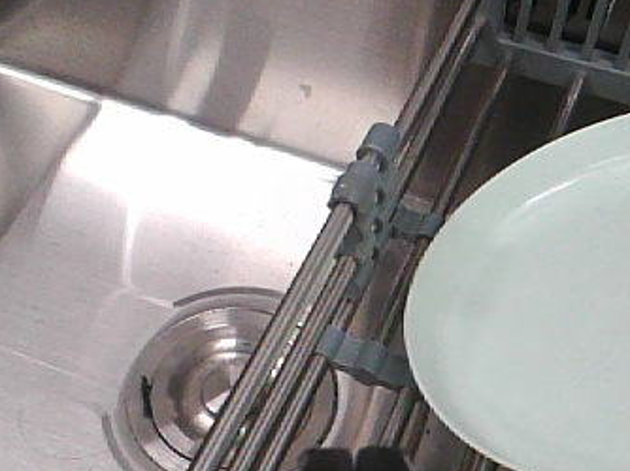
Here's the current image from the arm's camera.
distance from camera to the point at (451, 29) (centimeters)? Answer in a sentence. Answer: The distance between the lens and the point at (451, 29) is 40.6 centimeters.
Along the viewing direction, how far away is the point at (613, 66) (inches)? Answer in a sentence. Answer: The z-distance from the camera to the point at (613, 66) is 17.7 inches.
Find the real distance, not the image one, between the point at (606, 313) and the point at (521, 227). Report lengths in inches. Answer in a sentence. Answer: The real-world distance between the point at (606, 313) and the point at (521, 227) is approximately 2.3 inches.
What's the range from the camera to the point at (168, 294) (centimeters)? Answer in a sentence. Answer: The distance between the lens and the point at (168, 294) is 53.6 centimeters.
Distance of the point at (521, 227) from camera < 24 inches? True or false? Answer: true
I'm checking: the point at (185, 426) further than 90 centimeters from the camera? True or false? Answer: false
